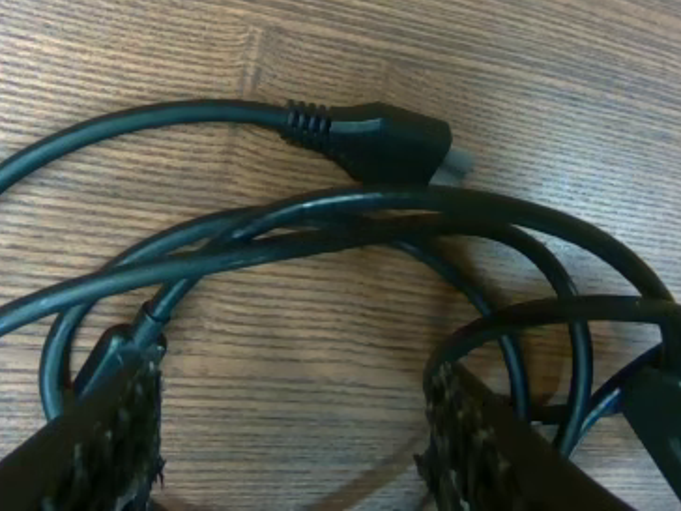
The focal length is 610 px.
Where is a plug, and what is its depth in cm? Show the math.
Location: (388, 143)
Edge pixels: (294, 142), (451, 145)
Size in the image = √((451 - 294)² + (145 - 142)²) = 157 px
Real size ≈ 4.1 cm
Distance = focal length · real size / size in the image = 610 · 4.1 / 157 = 15.9 cm
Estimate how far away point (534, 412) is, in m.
0.191
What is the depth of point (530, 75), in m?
0.184
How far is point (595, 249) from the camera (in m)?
0.173
